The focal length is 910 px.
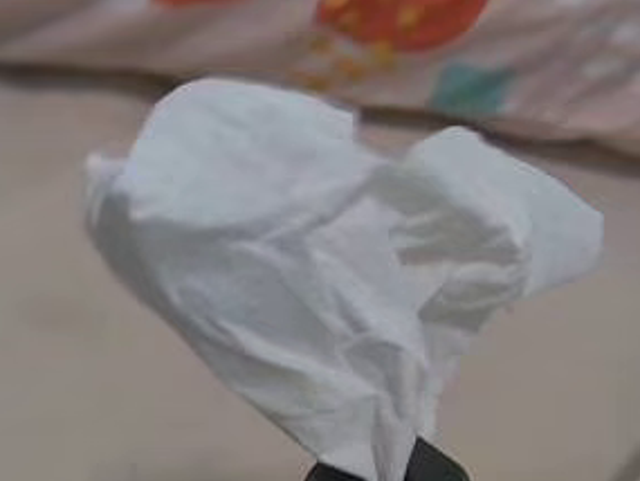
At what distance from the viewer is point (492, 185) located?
10.5 centimetres

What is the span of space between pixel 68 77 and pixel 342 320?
338 mm

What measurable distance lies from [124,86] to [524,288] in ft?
1.10

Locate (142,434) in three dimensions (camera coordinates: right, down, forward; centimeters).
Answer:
(-5.7, 6.3, 28.6)

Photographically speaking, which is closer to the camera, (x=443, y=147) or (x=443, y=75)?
(x=443, y=147)

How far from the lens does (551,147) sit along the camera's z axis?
0.44 m

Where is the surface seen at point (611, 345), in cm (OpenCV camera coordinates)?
(11.4, 4.1, 35.5)

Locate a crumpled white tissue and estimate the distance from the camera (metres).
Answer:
[335,277], 0.100 metres

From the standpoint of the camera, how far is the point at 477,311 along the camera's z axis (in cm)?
10.3

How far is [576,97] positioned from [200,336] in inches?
13.64

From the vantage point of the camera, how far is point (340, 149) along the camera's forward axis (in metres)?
0.11

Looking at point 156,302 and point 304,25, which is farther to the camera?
point 304,25

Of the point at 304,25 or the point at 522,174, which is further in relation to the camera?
the point at 304,25

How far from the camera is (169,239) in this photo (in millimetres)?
99

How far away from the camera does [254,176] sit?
102 millimetres

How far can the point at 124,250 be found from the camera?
101 mm

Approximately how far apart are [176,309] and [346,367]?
0.066 feet

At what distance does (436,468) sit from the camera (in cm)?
9.3
